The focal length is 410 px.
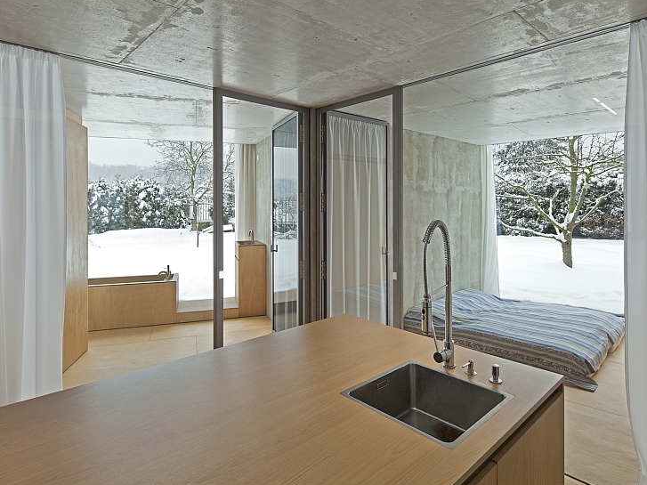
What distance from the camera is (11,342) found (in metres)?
2.51

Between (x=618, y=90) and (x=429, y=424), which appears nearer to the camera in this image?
(x=429, y=424)

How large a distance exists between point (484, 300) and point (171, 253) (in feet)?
13.4

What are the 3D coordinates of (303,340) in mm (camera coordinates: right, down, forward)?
(-94, 456, 1924)

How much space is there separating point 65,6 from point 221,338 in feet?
8.09

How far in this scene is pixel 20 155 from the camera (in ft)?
8.35

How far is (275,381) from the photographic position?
1.46 meters

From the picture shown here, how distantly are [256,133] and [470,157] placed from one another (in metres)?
3.00

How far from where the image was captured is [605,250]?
5419mm

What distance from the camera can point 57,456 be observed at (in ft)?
3.35

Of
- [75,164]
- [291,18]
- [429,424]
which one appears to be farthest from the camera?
[75,164]

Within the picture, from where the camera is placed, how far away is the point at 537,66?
112 inches

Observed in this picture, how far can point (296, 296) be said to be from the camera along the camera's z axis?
167 inches

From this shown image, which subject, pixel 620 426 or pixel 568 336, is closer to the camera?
pixel 620 426

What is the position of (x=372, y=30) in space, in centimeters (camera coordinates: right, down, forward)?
(27, -118, 232)

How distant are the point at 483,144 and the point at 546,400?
16.4 ft

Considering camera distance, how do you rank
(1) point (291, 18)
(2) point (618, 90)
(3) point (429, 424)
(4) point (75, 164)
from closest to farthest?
(3) point (429, 424) → (1) point (291, 18) → (2) point (618, 90) → (4) point (75, 164)

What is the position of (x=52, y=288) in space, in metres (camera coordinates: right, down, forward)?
(-1.74, 0.30, 2.68)

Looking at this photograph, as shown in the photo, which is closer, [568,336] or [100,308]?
[568,336]

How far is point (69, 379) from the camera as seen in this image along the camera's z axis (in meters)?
3.54

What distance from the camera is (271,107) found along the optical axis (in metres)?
3.88

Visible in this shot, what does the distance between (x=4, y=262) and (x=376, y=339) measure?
225cm

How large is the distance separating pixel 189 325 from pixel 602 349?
14.9 ft
